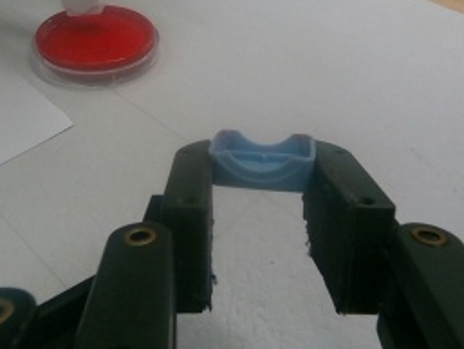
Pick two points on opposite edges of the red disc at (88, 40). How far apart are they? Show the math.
Actual span ≈ 7.2 cm
Opposite edges: (39, 46), (154, 33)
Span in pixels = √((154 - 39)² + (46 - 33)²) = 116 px
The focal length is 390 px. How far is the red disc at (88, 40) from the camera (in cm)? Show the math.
Distance = focal length · actual span / span in pixels = 390 · 7.2 / 116 = 24.2 cm
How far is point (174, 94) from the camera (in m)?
0.241
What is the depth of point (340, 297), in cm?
7.8
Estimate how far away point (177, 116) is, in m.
0.228
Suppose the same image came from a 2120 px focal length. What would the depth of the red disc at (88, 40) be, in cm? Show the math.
Distance = focal length · actual span / span in pixels = 2120 · 7.2 / 116 = 131.6 cm
